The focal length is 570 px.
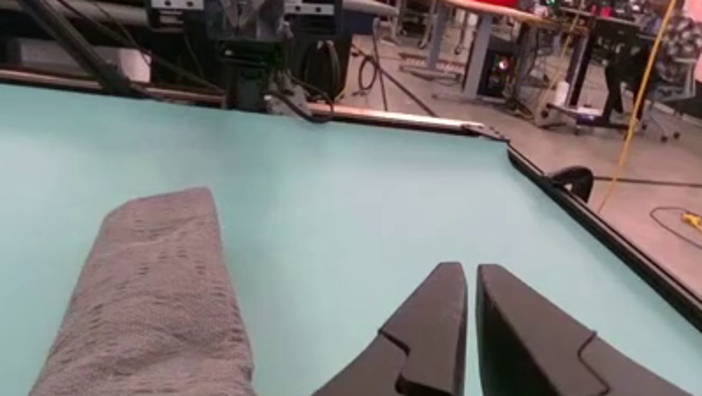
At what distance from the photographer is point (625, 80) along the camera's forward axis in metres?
3.546

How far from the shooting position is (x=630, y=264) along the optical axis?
524 millimetres

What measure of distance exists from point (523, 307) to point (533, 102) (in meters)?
4.077

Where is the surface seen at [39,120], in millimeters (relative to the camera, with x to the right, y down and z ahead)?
(-319, -81, 616)

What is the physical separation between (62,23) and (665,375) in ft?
2.329

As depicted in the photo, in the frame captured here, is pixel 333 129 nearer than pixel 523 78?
Yes

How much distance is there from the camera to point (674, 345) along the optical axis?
1.353ft

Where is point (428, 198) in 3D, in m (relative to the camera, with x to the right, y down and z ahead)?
(0.085, 0.000, 0.601)

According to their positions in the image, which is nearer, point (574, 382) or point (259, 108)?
point (574, 382)

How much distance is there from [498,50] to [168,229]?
372.4cm

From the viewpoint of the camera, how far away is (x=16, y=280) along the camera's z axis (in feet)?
1.202

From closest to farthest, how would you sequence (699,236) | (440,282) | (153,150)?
1. (440,282)
2. (153,150)
3. (699,236)

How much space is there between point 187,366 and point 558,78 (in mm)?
3931

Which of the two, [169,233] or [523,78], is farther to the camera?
[523,78]

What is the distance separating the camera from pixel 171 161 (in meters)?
0.579

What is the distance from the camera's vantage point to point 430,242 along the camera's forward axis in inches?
19.91

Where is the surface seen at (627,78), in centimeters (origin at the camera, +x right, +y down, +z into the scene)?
(184.3, -79.9, 354.4)

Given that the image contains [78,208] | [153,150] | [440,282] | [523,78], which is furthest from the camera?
[523,78]

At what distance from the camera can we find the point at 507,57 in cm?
376.4

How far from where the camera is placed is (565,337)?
0.070 metres

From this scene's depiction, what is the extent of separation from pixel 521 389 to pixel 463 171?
0.651 metres

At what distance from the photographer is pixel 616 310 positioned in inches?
17.62

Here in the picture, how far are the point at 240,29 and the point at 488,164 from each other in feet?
1.220
